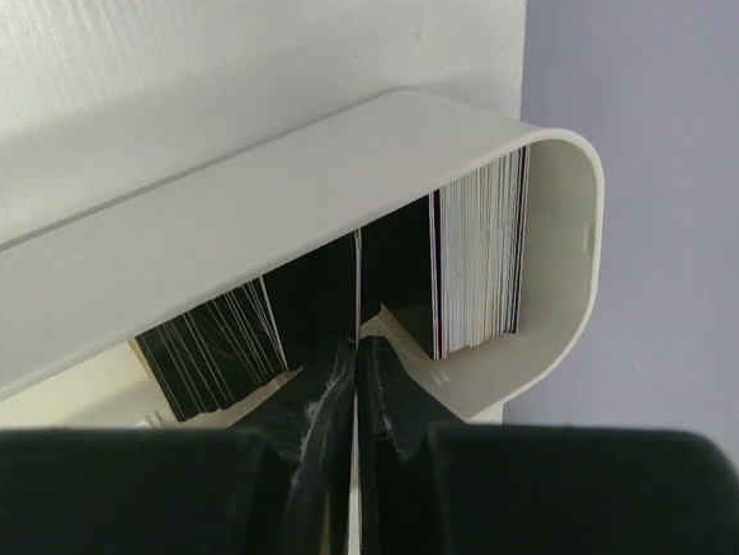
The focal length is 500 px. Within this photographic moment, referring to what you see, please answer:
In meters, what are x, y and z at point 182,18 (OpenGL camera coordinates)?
(-0.059, 0.081, -0.154)

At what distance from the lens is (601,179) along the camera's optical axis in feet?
0.54

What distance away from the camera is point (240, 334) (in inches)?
7.46

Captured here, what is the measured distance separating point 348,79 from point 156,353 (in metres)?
0.12

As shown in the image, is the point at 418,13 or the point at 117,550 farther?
the point at 418,13

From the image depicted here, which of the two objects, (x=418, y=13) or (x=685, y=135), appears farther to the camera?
(x=685, y=135)

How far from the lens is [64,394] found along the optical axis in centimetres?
18.7

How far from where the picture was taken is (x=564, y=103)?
9.78 inches

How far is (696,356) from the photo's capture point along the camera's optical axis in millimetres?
250

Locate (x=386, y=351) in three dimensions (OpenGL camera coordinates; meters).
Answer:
(0.004, -0.018, -0.120)

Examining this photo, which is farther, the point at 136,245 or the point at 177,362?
the point at 177,362

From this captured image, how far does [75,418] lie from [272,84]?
0.15m

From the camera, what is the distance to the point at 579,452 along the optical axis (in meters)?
0.03

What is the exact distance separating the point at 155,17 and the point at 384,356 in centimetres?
12.5

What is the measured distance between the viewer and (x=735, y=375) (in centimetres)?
23.5

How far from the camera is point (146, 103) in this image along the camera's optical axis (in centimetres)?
16.0

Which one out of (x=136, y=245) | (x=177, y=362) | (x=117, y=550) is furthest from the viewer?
(x=177, y=362)

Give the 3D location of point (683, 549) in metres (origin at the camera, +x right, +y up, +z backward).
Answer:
(0.018, -0.016, -0.029)

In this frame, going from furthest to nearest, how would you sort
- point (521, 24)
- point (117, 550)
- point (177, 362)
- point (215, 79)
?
point (521, 24) → point (177, 362) → point (215, 79) → point (117, 550)

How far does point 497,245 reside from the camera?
0.19m

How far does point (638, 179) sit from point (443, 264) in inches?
4.91

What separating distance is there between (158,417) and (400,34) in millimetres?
183

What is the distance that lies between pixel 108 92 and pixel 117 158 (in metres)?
0.02
